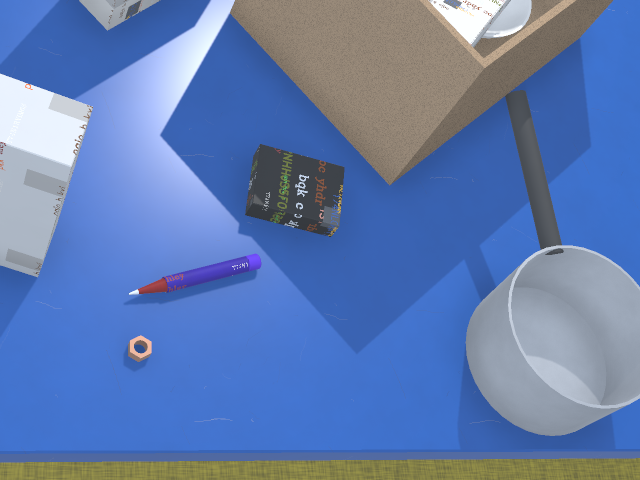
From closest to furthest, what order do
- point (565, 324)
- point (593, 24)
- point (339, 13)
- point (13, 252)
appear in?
point (13, 252) < point (339, 13) < point (565, 324) < point (593, 24)

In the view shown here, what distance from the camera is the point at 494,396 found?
43.01 inches

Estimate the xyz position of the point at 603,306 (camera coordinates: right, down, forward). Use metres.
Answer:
(0.297, 0.070, 1.159)

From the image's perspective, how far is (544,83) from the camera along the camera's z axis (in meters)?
1.333

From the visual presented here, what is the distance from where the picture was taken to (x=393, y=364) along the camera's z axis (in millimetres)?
1087

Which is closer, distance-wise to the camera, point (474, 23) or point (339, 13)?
point (339, 13)

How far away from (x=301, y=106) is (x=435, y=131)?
6.49 inches

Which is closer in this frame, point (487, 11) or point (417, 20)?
point (417, 20)

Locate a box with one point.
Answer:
[295, 191]

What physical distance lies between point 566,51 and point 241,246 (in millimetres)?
532

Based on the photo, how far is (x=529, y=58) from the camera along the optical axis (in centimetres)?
118.5

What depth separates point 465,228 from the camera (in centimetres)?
119.3

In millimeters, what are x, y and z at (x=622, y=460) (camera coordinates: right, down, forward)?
(553, 403, 2023)

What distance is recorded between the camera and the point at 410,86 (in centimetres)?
108.0

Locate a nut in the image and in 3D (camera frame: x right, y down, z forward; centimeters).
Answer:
(139, 355), at (-16.1, 10.3, 99.0)

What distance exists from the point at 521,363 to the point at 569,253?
0.145 meters

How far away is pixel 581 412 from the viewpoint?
1.044 meters

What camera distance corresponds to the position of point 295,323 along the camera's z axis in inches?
42.15

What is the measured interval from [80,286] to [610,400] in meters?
0.541
